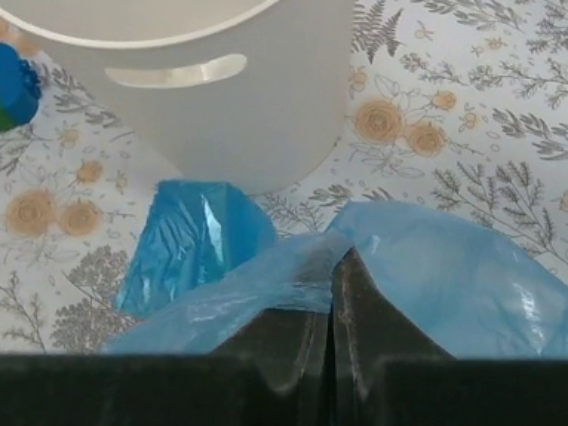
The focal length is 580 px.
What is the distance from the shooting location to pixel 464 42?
480 mm

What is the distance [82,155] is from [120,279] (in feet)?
0.37

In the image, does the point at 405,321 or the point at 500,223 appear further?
the point at 500,223

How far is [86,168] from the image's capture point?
489 mm

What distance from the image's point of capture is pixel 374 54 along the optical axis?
0.49 meters

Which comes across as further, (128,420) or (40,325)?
(40,325)

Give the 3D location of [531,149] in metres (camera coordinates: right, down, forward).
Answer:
(0.197, -0.051, 0.446)

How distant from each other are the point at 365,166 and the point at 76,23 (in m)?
0.23

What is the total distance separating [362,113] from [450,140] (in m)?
0.07

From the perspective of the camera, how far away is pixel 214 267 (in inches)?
16.94

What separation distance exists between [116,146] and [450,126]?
0.27 metres

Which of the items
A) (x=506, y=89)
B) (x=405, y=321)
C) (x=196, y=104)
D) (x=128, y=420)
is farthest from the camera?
(x=506, y=89)

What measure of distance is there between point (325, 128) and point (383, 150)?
0.07m

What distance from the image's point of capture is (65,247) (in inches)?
18.61

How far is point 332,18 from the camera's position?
28.4cm

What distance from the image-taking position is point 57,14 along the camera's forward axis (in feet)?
1.06

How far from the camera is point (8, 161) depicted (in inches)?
19.70

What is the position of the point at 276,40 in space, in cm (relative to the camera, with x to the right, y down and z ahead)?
(-0.3, -7.6, 25.5)

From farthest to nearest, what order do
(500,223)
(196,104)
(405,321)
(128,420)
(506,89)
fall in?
(506,89) → (500,223) → (196,104) → (405,321) → (128,420)

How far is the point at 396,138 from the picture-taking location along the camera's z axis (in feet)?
1.52

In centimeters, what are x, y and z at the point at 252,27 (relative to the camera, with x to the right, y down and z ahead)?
(-1.2, -7.5, 23.3)

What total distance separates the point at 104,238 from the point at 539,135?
13.93 inches
